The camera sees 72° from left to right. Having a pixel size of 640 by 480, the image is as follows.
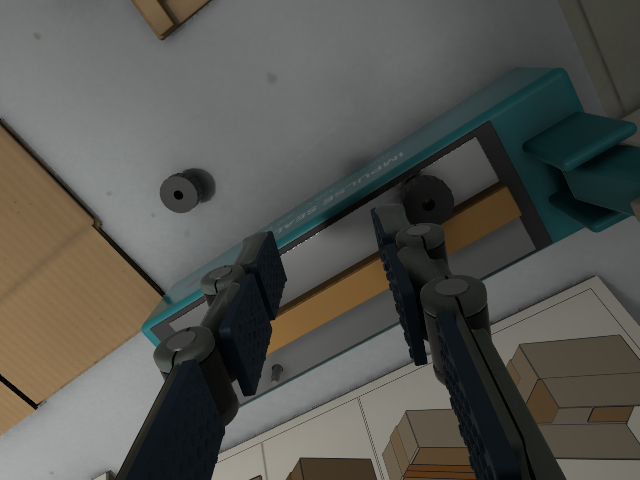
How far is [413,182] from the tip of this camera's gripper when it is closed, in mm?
84

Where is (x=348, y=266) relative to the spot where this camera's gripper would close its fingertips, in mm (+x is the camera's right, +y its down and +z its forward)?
(15, 6, 98)

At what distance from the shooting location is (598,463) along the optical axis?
0.28 m

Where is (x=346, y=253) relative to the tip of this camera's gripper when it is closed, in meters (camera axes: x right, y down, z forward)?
(0.013, -0.002, 0.094)

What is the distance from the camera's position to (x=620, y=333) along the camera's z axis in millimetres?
305

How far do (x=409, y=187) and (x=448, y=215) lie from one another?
2.5cm

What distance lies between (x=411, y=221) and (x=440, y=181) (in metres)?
0.03

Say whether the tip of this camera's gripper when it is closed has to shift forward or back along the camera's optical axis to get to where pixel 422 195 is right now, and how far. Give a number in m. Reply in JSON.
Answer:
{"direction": "forward", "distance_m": 0.055}

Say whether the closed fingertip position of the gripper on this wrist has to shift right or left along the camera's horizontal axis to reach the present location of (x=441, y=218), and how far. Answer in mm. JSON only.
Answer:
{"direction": "right", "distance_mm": 60}

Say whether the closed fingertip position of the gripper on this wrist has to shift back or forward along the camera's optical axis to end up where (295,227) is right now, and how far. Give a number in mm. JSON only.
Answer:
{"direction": "forward", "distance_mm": 102}

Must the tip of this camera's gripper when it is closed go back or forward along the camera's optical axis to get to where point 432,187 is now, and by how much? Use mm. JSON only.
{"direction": "forward", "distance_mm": 53}

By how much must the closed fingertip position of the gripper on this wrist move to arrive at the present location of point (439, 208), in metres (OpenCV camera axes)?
(0.059, -0.026, 0.057)

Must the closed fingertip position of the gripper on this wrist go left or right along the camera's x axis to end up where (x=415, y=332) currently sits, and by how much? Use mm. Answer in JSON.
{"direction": "right", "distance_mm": 23}

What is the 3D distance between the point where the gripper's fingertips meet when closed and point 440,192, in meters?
0.09

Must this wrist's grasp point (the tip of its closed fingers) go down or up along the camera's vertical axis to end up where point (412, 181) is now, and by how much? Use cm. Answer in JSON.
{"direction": "up", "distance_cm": 4.1}

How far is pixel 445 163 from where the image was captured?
242 mm

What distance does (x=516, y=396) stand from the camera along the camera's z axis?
0.274 ft

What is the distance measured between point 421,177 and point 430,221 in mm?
23

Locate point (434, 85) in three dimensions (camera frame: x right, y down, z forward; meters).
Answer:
(0.076, -0.102, 0.291)

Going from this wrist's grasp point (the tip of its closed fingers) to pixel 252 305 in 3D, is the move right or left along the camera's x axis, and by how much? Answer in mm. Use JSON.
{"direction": "left", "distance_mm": 24}
